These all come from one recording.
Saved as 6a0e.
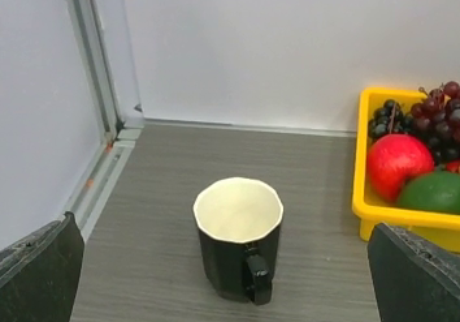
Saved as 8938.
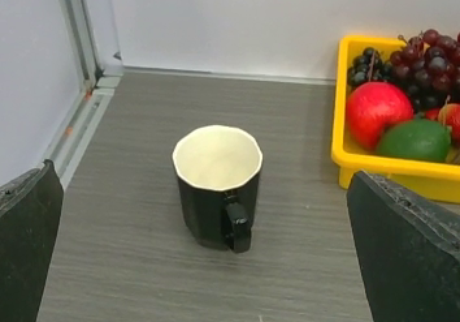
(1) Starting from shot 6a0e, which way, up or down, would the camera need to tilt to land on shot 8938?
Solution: Down
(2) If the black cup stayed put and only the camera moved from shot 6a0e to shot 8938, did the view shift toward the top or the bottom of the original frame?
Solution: The bottom
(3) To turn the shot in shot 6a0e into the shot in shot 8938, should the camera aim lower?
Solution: Yes
